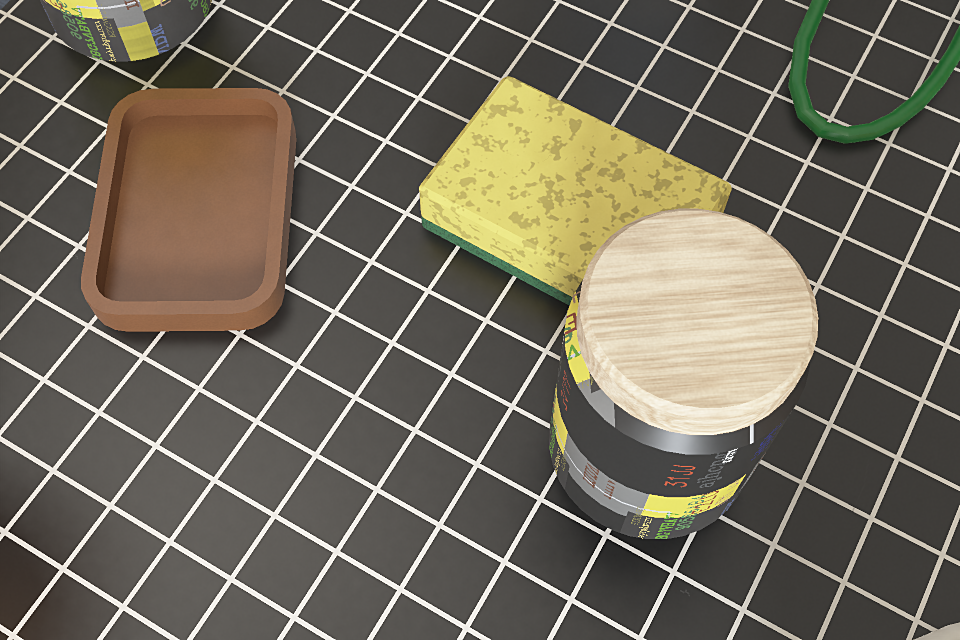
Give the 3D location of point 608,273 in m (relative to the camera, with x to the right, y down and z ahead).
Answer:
(0.034, -0.012, 0.298)

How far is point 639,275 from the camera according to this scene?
0.977 feet

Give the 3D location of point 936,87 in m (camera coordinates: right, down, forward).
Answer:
(0.180, -0.092, 0.448)

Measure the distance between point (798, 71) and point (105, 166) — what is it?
0.27 meters

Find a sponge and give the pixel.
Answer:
(551,187)

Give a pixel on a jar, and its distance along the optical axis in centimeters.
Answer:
(678, 370), 28.5 centimeters

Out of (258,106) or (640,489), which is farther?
(258,106)

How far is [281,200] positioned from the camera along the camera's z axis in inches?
16.33

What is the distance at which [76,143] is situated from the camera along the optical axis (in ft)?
1.45

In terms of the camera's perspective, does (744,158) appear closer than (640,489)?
No

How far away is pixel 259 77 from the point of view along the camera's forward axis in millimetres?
457

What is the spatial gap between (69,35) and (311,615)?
0.25m

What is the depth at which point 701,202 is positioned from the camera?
15.74 inches

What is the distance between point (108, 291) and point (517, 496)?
16.5cm

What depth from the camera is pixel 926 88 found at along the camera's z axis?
1.468 ft

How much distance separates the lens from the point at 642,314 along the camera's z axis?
292 mm

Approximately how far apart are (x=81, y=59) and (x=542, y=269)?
8.40 inches

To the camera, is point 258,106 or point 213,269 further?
point 258,106

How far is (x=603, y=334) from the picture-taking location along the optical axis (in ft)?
0.95
